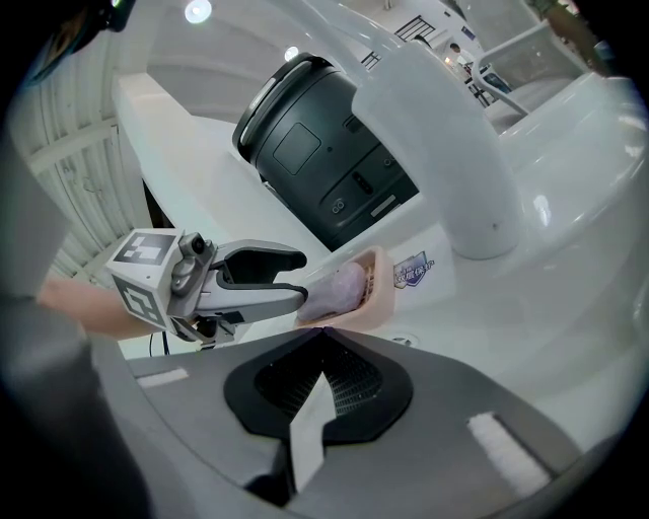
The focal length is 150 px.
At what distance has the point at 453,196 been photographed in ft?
0.202

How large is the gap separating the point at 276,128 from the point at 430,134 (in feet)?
1.948

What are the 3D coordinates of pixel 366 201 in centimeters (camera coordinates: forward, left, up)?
(49.1, -13.9, 17.8)

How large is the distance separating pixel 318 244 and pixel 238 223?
27.4 cm

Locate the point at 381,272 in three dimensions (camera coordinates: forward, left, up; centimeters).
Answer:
(12.5, -4.8, -1.5)

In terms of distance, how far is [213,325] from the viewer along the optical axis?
13.1cm

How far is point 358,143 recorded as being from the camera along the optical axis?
417 mm

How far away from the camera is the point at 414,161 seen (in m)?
0.065

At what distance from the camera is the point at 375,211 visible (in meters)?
0.498

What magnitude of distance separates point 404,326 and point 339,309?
5.5cm

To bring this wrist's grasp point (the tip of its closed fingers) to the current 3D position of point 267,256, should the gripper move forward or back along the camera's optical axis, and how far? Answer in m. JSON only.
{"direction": "forward", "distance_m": 0.074}

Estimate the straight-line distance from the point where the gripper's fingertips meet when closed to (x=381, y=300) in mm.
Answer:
53

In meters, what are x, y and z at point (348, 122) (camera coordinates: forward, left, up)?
(0.393, -0.073, 0.417)

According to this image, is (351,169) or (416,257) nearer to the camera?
(416,257)

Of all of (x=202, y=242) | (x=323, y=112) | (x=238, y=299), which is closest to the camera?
(x=238, y=299)

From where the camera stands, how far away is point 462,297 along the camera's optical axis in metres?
0.071

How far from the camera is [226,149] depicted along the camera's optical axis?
0.465 meters

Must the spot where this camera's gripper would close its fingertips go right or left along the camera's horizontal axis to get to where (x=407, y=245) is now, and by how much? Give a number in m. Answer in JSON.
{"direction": "right", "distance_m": 0.087}

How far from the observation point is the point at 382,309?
0.355ft

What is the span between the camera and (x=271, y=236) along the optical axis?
0.440 m

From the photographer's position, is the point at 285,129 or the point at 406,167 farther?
the point at 285,129

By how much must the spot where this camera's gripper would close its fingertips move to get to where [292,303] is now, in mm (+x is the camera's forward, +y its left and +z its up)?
(22, 22, 10)

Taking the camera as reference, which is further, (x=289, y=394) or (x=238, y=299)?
(x=238, y=299)

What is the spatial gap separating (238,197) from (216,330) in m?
0.418

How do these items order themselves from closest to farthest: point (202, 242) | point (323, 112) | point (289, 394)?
point (289, 394), point (202, 242), point (323, 112)

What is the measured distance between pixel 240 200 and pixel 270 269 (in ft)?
1.160
